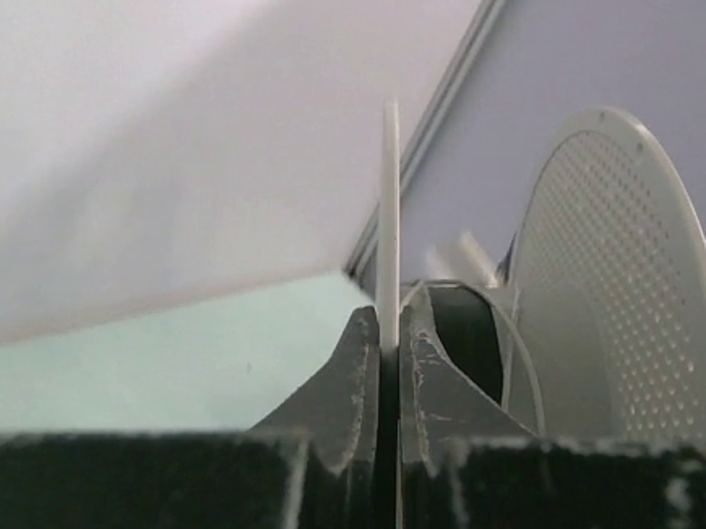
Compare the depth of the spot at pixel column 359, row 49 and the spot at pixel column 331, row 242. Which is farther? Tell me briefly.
The spot at pixel column 331, row 242, I'd say.
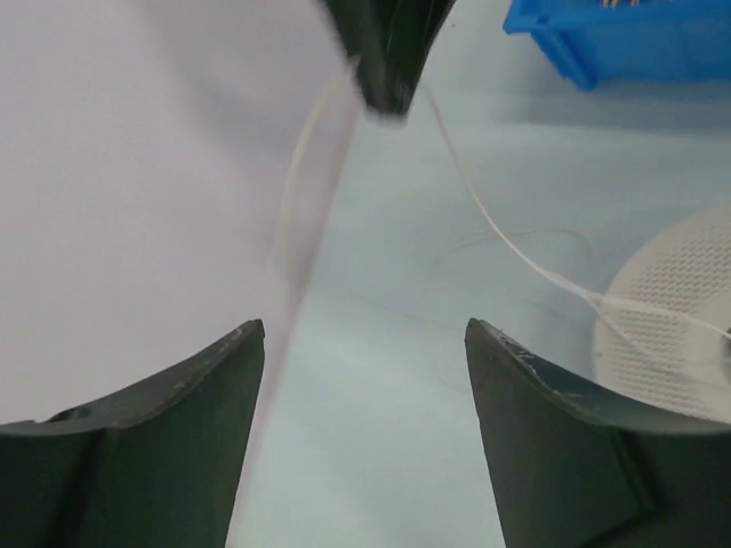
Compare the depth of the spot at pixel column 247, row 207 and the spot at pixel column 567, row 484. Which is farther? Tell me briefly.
The spot at pixel column 247, row 207, I'd say.
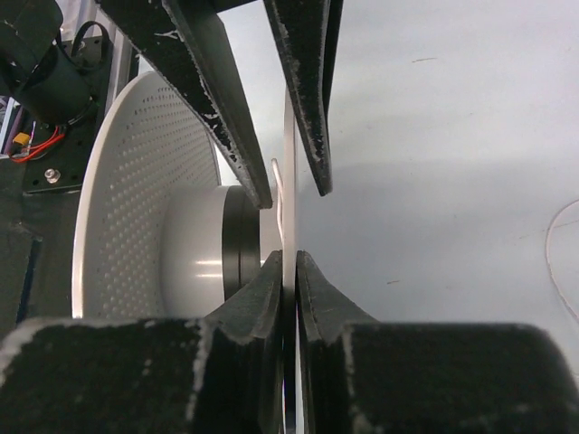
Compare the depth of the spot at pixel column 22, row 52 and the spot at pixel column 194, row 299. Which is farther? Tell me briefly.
The spot at pixel column 22, row 52, I'd say.
